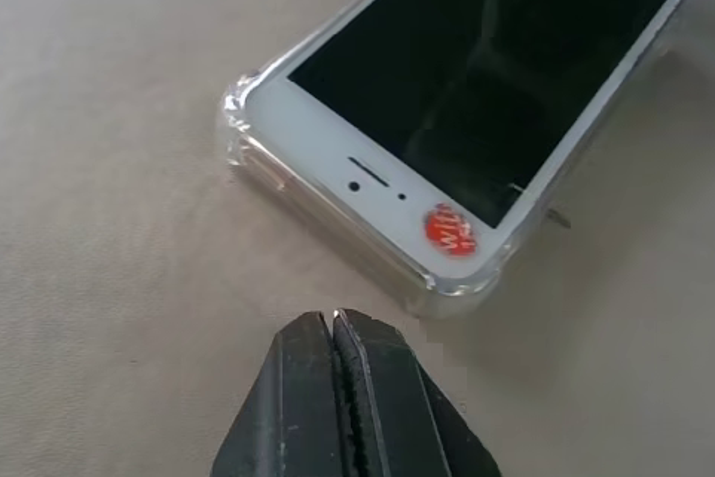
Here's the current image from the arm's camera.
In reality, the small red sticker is 11 mm wide.
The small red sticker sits 109 mm from the camera.
